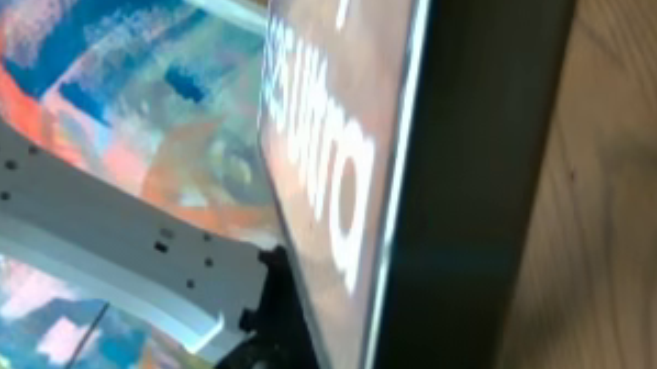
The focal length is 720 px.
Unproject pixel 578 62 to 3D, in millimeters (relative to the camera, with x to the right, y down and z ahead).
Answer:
(193, -94, 543)

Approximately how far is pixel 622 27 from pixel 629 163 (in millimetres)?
129

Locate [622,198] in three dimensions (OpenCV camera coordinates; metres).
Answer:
(0.176, 0.009, 0.417)

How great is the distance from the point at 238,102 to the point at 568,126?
0.623 meters

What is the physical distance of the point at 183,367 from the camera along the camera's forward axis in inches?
55.68

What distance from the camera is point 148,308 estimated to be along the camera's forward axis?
424 mm

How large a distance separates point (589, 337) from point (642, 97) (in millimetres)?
158

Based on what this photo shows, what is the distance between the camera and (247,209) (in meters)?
1.163

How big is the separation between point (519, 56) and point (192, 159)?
1.071 m

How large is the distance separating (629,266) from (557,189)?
0.376 ft

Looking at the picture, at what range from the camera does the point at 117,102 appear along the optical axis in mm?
1075

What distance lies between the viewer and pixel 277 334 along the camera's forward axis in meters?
0.436

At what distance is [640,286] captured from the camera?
37.1 centimetres

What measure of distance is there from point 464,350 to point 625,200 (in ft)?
1.210

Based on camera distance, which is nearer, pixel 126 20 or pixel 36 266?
pixel 36 266

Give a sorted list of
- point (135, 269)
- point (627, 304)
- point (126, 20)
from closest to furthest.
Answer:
point (627, 304) < point (135, 269) < point (126, 20)

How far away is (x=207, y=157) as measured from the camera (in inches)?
43.80

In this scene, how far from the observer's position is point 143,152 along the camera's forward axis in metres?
1.121

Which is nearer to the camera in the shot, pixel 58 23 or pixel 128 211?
pixel 128 211

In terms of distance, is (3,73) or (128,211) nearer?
(128,211)

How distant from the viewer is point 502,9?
0.071m

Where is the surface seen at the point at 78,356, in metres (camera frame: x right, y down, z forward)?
(-0.492, 0.341, 1.417)

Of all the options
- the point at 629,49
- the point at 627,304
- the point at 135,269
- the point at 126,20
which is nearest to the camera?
the point at 627,304
